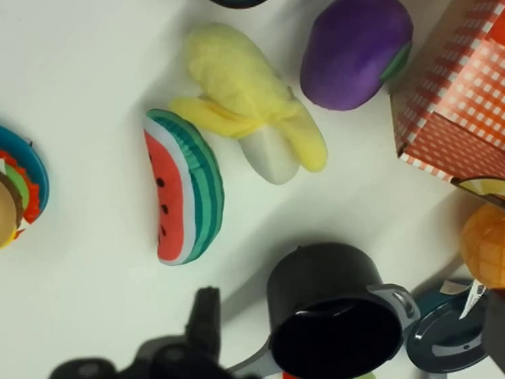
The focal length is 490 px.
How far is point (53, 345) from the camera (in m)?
0.49
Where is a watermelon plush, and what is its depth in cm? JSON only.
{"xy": [186, 172], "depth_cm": 37.2}
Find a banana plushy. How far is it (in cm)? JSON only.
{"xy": [249, 105], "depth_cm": 33.9}
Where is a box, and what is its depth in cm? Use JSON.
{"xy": [496, 122], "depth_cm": 42.7}
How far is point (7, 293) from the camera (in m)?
0.45
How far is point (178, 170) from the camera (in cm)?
37.2
